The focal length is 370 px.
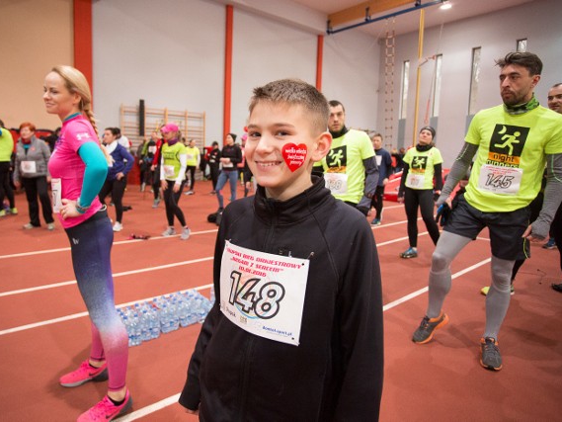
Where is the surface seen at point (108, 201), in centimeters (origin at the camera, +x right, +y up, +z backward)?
(-489, 28, -1079)

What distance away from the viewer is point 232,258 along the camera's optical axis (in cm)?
138

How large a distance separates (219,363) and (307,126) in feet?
2.84

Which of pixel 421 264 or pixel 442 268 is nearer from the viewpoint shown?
pixel 442 268

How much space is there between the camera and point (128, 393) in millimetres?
2356

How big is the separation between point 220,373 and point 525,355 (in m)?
3.00

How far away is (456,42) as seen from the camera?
18611 millimetres

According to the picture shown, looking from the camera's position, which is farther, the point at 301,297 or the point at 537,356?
the point at 537,356

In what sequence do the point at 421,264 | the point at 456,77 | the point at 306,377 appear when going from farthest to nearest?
the point at 456,77
the point at 421,264
the point at 306,377

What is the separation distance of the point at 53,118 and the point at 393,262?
12865mm

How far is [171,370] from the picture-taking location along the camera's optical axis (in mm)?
2838

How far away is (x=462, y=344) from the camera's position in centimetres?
328

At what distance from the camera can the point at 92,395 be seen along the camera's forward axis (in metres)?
2.55

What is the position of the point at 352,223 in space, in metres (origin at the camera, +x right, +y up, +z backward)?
(0.23, -0.04, -1.22)

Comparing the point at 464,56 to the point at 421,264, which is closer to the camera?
the point at 421,264

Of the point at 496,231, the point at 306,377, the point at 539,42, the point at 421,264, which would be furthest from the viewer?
the point at 539,42

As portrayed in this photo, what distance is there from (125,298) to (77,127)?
2503mm

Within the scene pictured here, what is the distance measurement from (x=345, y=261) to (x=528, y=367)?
8.95ft

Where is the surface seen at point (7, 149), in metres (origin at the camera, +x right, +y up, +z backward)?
(-5.91, 1.33, -8.32)

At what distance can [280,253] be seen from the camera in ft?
4.09

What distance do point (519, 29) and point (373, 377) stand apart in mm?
20526

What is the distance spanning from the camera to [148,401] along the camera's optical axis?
2.49 metres

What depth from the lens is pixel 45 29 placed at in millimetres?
12481
